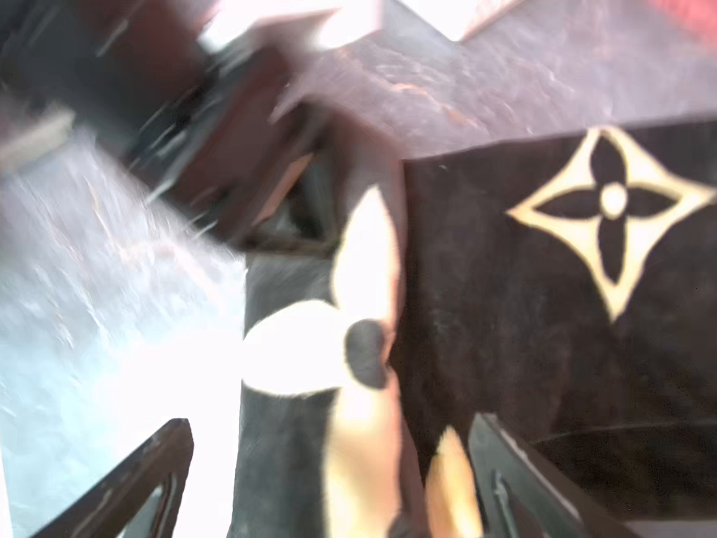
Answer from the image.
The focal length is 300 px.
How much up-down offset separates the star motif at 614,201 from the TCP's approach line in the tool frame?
2.6 centimetres up
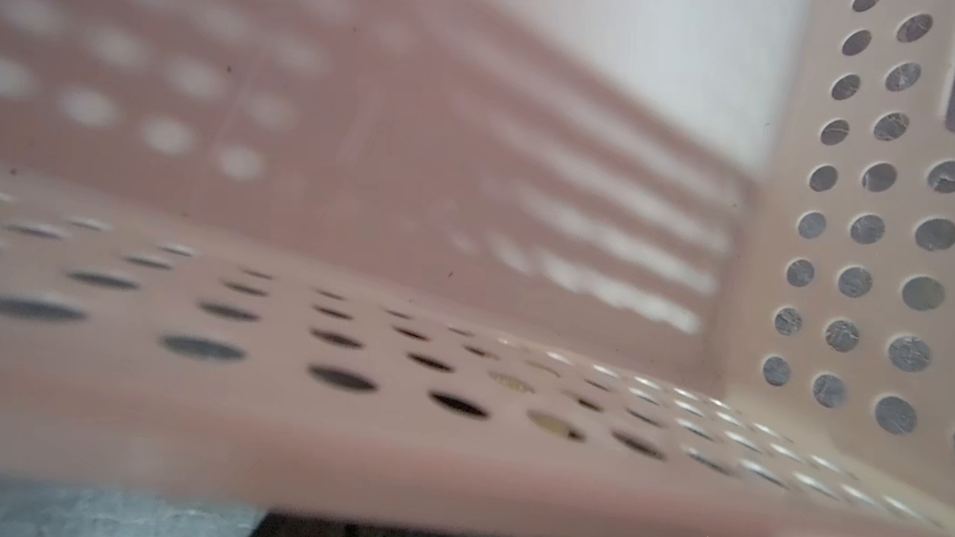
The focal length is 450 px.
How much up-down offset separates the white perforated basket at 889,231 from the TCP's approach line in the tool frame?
2.7 centimetres up
